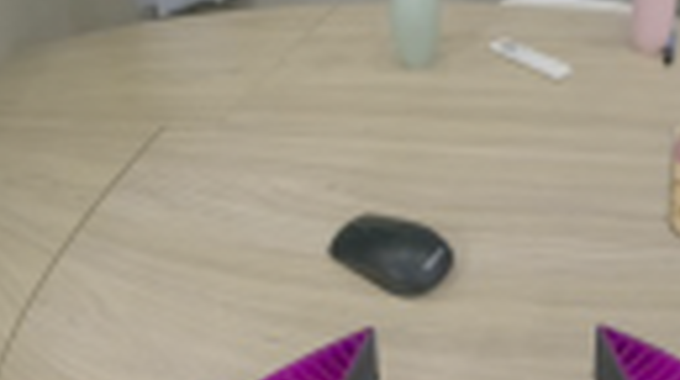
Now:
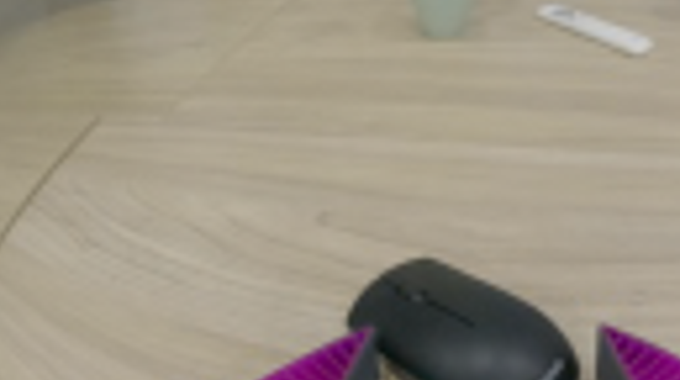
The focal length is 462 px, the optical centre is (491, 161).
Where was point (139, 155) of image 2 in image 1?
[204, 151]
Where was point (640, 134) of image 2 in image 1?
[541, 137]
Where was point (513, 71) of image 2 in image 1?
[463, 94]
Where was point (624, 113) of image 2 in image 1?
[534, 122]
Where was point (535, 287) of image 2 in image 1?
[449, 223]
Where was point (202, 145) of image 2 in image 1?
[251, 144]
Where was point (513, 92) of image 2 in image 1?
[460, 109]
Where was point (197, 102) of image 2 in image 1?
[242, 116]
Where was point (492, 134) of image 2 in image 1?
[440, 137]
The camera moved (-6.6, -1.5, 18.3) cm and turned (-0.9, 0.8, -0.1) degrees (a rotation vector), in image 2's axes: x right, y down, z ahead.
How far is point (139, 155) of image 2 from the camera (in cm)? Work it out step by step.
In image 1: (204, 151)
Lens distortion: too large to triangulate
Depth by eye ≈ 30.4 cm
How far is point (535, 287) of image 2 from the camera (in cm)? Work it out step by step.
In image 1: (449, 223)
Lens distortion: small
With the camera's turn undone = (449, 223) rotated by (0.9, -0.8, 0.1) degrees = (442, 216)
Parallax in x = 442 - 535 = -93 px
Pixels from centre = 442 - 491 = -49 px
Depth = (focal length * move right - pixels from centre * move ahead) / parallax = (462 * (-6.6) - (-49) * 18.3) / (-93) = (-3049.2 - (-896.7)) / (-93) = -2152.5 / (-93) = 23.1 cm
